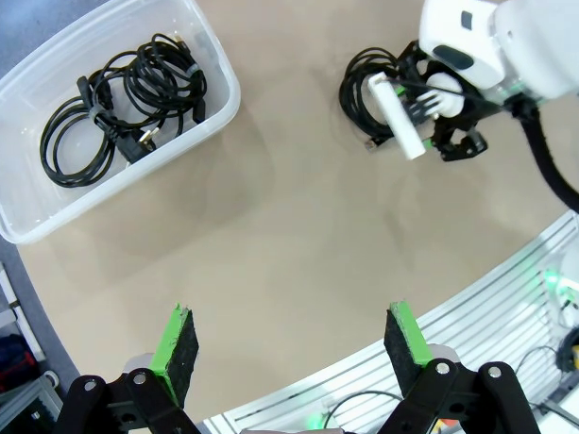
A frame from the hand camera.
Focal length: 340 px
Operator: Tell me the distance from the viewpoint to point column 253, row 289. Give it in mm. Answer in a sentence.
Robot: The estimated depth of point column 253, row 289 from the camera is 447 mm.
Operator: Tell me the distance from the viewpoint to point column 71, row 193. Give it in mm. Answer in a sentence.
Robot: The estimated depth of point column 71, row 193 from the camera is 406 mm.
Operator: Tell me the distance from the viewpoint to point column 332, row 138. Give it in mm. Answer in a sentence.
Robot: The estimated depth of point column 332, row 138 from the camera is 454 mm.
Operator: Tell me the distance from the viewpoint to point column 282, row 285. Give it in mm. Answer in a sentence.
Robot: The estimated depth of point column 282, row 285 from the camera is 450 mm.
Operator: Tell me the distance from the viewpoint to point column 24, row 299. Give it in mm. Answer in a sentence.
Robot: The estimated depth of point column 24, row 299 from the camera is 1190 mm.
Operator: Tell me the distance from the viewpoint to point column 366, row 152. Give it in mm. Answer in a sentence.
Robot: The estimated depth of point column 366, row 152 from the camera is 459 mm.
